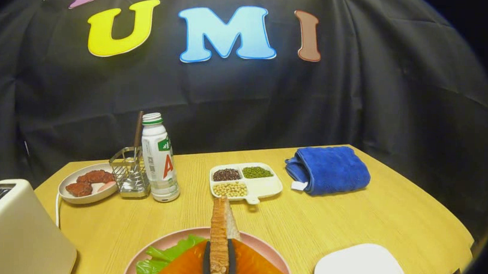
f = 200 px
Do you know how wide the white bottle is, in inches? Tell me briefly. Edge to edge, the white bottle spans 2.3 in.
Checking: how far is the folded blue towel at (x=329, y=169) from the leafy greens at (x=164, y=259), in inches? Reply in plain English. Straight-line distance, the folded blue towel to the leafy greens: 15.3 in.
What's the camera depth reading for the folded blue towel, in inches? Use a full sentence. The distance between the lens and the folded blue towel is 15.8 in.
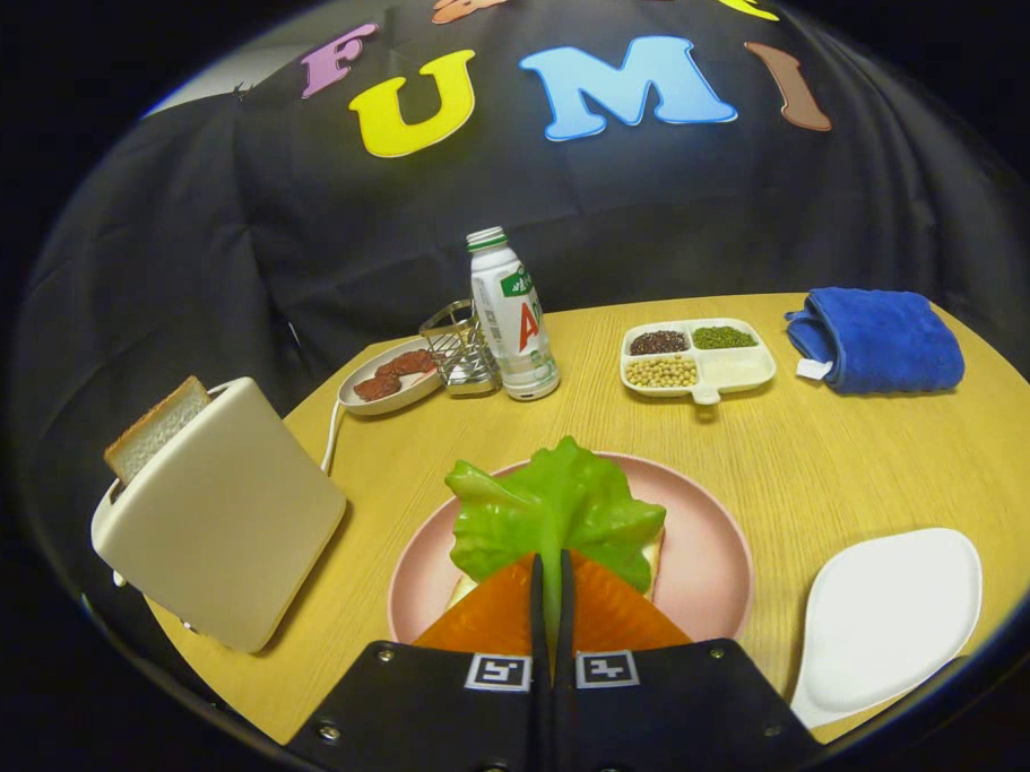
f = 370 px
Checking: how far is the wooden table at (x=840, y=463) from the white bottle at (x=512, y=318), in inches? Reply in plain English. Straight-line distance, the wooden table to the white bottle: 12.9 in.
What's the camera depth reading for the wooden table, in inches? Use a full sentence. The distance between the lens and the wooden table is 8.7 in.
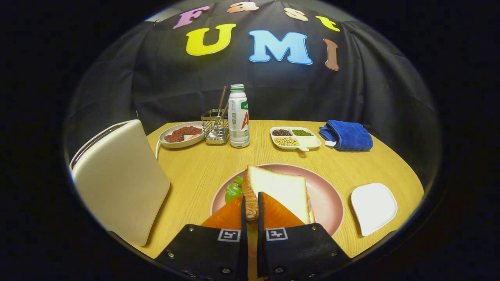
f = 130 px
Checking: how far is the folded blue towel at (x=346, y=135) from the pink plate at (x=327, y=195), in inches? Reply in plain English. Straight-line distance, the folded blue towel to the pink plate: 10.9 in.
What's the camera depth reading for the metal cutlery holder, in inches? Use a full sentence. The distance between the lens and the metal cutlery holder is 15.2 in.
